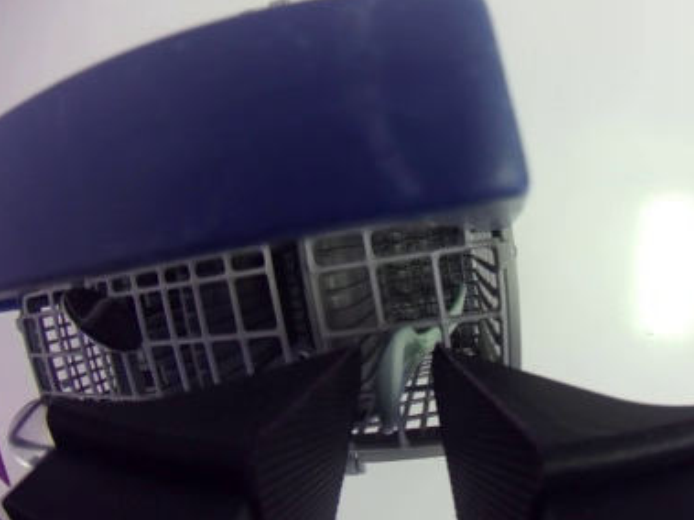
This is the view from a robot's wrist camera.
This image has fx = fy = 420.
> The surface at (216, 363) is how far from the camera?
Roughly 135 mm from the viewpoint.
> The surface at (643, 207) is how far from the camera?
Roughly 194 mm from the viewpoint.
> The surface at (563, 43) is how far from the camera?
Roughly 200 mm from the viewpoint.
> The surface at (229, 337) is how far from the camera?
Roughly 128 mm from the viewpoint.
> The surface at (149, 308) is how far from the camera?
Roughly 141 mm from the viewpoint.
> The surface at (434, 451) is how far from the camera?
Roughly 114 mm from the viewpoint.
